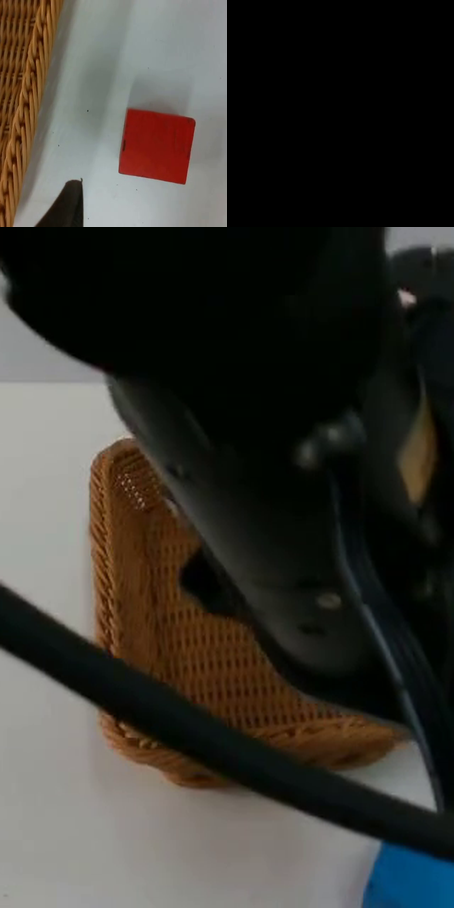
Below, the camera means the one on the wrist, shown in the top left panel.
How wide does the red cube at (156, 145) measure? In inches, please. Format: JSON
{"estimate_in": 1.9}
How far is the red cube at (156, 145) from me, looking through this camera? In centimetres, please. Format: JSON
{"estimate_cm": 20.9}
